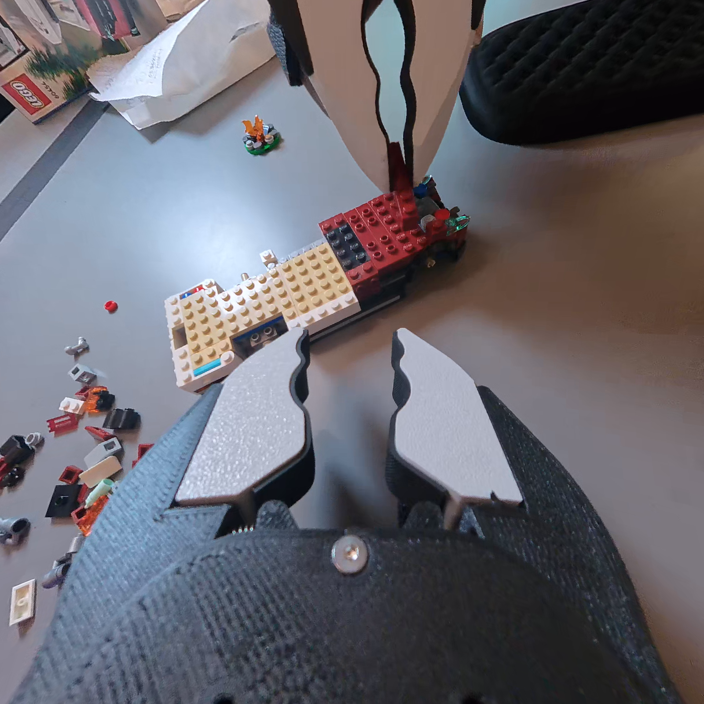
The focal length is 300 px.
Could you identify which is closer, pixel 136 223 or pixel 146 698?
pixel 146 698

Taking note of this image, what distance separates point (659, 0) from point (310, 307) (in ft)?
1.07

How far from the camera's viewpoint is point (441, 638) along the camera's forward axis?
0.04m

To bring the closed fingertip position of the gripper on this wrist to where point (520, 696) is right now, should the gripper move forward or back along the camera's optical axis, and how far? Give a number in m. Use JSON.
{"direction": "back", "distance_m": 0.108}

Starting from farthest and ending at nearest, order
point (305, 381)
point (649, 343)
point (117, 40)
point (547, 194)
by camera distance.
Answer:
point (117, 40) → point (547, 194) → point (649, 343) → point (305, 381)

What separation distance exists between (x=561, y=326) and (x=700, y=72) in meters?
0.18

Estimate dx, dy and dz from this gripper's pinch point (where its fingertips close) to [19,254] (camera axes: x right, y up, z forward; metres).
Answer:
(-0.302, 0.080, 0.125)

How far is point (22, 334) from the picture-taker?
0.23m

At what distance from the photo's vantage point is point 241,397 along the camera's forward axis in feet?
0.29

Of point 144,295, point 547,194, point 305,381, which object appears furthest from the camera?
point 144,295

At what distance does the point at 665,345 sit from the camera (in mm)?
138

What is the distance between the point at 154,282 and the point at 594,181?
0.30 metres

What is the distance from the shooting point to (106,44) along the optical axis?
37.4 cm

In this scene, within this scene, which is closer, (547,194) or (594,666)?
(594,666)

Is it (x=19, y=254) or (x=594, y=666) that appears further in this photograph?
(x=19, y=254)

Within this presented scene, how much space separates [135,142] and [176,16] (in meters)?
0.31

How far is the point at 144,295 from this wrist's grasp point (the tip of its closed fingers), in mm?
173

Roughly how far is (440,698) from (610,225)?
0.724 ft

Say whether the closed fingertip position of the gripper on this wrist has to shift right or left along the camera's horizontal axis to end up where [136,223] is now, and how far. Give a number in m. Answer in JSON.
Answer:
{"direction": "left", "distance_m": 0.185}

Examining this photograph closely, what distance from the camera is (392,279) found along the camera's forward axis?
16.3 cm

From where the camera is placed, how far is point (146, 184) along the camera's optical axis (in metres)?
0.28

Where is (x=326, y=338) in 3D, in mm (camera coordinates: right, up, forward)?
(-15, 8, 175)

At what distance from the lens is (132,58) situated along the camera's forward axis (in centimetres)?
38.0

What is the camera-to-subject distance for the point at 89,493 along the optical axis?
16.2 cm

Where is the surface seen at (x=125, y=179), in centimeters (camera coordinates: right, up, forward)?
(-21.9, 16.7, 28.6)

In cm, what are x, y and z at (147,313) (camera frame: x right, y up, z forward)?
(-14.5, 2.8, 21.0)

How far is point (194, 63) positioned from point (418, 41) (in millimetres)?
291
